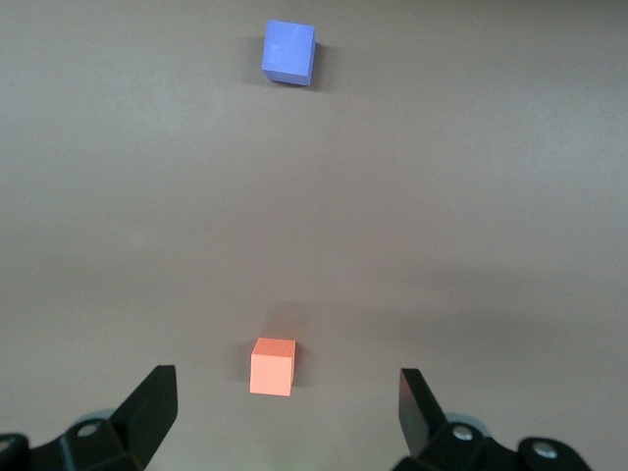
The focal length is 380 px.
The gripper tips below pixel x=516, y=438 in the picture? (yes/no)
No.

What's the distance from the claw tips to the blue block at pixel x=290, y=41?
0.441 m.

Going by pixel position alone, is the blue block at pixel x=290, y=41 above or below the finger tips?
Above.

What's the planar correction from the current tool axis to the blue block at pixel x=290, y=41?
0.018 m to the left; 0.269 m up.

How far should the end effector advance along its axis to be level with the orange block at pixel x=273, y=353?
0.391 m.

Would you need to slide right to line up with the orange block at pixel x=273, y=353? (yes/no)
No.

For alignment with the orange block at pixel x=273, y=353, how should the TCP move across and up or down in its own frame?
0.050 m to the left; 0.162 m down.

